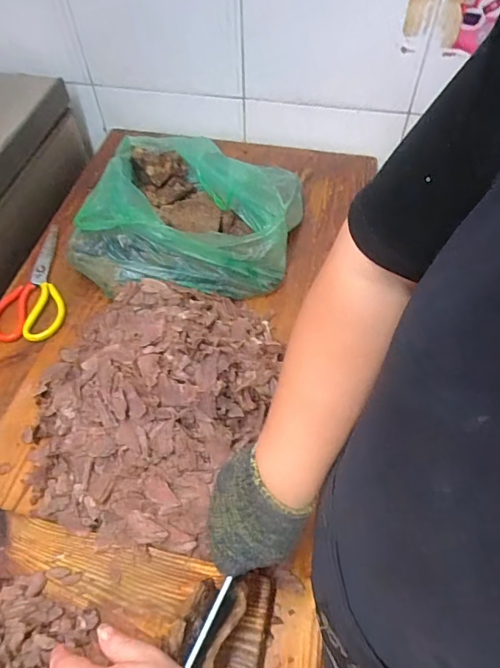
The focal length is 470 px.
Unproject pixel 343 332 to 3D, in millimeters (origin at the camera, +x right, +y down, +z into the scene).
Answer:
(68, -1, 342)

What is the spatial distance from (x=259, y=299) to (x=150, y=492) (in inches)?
13.80

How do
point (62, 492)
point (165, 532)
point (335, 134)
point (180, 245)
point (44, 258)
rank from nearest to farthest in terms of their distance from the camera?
1. point (165, 532)
2. point (62, 492)
3. point (180, 245)
4. point (44, 258)
5. point (335, 134)

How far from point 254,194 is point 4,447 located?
0.515m

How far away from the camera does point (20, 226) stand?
2.806ft

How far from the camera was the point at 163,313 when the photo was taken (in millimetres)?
611

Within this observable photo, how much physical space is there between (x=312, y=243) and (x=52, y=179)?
54.1 cm

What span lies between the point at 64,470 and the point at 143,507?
5.31 inches

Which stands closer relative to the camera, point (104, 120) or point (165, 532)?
point (165, 532)

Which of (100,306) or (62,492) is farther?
(100,306)

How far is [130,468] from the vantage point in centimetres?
55.1

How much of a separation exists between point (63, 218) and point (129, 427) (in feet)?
1.704

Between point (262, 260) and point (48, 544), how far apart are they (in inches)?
18.74

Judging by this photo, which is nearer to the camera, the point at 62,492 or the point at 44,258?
the point at 62,492

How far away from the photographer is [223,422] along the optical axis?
0.585 metres

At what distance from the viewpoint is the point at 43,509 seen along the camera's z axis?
58.1 cm

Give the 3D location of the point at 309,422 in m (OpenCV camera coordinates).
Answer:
(0.046, 0.069, 0.365)

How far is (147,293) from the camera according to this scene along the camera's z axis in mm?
677

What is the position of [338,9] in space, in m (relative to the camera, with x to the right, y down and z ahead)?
(0.145, -0.531, 0.759)

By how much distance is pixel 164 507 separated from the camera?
1.746 feet

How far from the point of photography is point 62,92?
0.932 meters

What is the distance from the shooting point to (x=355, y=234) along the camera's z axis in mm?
327

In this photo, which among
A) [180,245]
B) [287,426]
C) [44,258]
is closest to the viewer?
[287,426]
